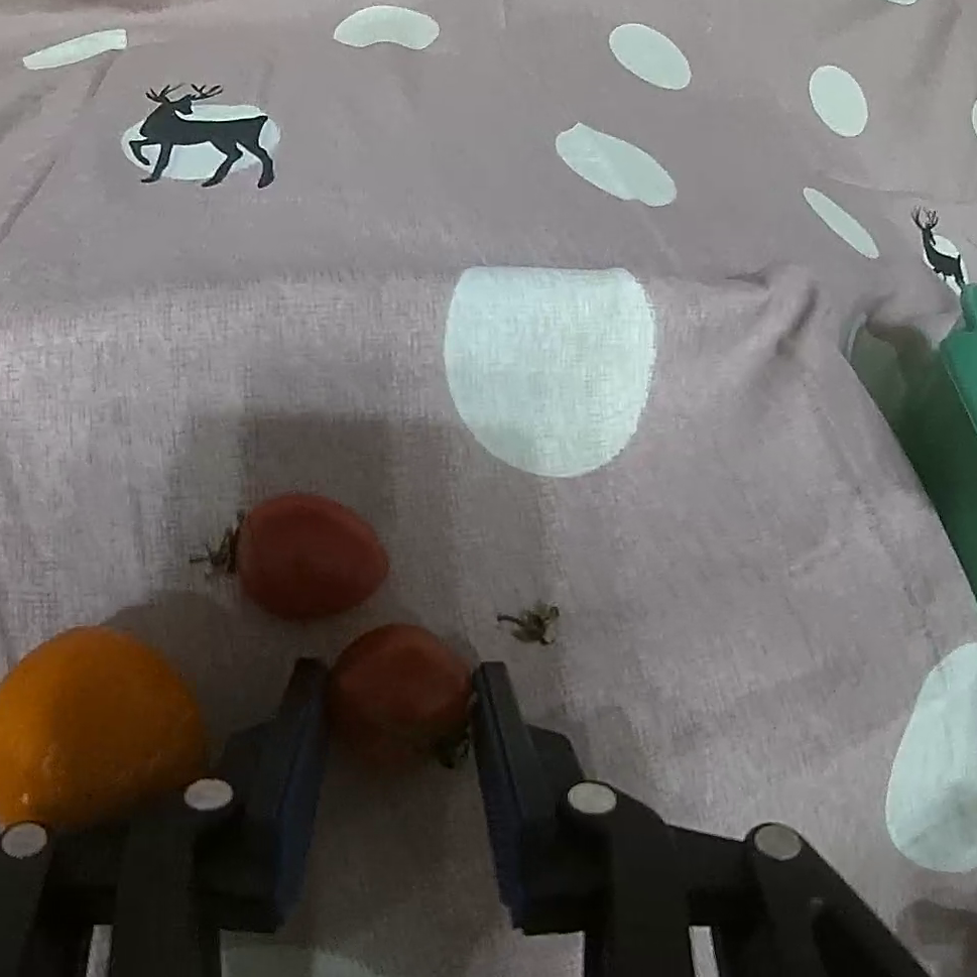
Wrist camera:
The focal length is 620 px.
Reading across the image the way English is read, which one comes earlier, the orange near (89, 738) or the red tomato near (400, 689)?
the orange

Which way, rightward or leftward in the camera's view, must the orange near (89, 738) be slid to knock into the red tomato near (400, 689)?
rightward

